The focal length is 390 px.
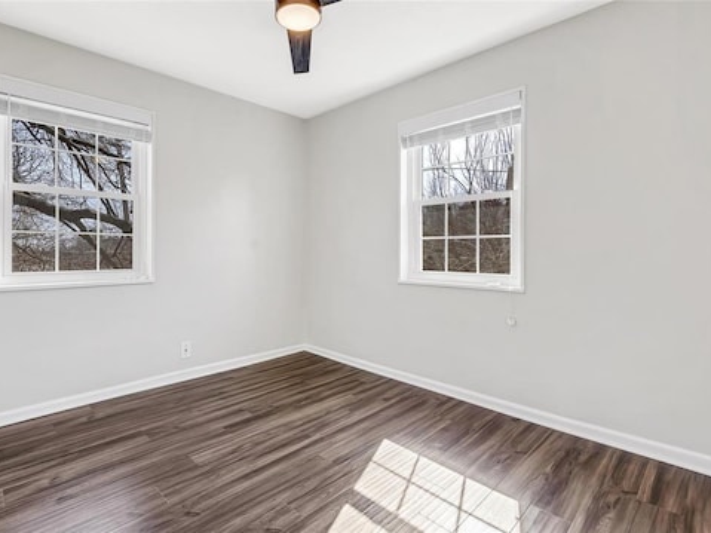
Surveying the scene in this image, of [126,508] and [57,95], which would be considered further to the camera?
[57,95]

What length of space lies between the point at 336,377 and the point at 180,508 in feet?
6.31

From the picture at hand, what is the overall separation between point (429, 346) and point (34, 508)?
2.67 m

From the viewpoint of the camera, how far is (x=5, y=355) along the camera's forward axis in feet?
7.48

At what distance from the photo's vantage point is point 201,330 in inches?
132

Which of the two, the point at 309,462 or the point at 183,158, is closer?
the point at 309,462

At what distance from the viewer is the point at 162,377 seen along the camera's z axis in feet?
10.1

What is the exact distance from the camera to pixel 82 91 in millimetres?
2609

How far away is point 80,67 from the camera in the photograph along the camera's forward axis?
8.53ft

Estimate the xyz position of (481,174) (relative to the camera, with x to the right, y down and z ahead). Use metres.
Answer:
(0.94, -0.71, 3.09)

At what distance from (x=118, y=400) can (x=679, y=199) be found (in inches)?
149

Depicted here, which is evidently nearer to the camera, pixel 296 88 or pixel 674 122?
pixel 674 122

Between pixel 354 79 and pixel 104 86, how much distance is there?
6.44 ft

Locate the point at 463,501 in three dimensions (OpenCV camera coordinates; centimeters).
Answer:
(49, 109, 186)

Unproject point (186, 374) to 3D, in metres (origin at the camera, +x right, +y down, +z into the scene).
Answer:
(-1.49, 0.95, 3.23)

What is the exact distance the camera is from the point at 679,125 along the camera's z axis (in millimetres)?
2227

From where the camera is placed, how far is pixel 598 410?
8.17 ft

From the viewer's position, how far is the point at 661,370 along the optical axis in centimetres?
231

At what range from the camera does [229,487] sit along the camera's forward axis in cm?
182

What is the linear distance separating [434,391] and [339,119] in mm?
2734

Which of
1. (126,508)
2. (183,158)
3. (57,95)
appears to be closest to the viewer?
(126,508)

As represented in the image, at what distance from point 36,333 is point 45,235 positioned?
27.1 inches

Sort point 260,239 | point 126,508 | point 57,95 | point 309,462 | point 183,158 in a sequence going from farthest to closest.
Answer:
point 260,239
point 183,158
point 57,95
point 309,462
point 126,508
